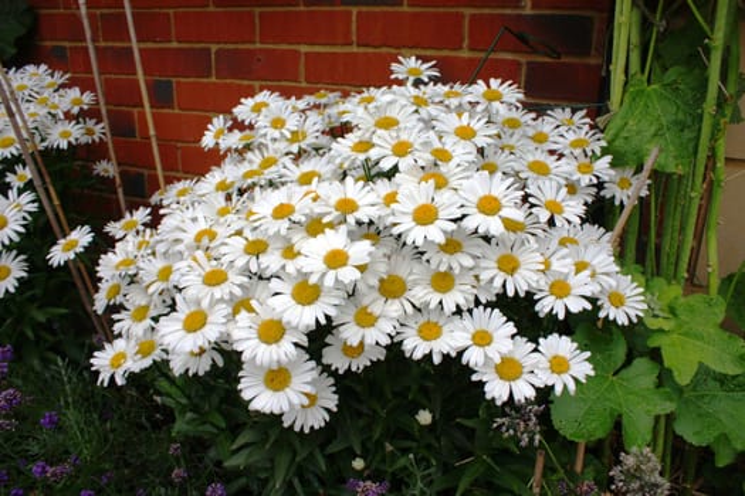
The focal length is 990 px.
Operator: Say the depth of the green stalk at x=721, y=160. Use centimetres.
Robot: Roughly 137.4 centimetres from the viewpoint.
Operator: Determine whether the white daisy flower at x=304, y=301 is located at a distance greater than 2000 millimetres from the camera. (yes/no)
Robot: no
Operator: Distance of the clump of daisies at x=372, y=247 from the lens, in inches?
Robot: 46.8 inches.
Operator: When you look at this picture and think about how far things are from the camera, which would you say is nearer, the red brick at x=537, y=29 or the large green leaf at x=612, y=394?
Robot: That would be the large green leaf.
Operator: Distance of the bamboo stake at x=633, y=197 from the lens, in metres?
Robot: Estimated at 1.307 metres.
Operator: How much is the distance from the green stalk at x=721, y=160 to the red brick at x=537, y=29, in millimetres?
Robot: Best guess: 352 millimetres.
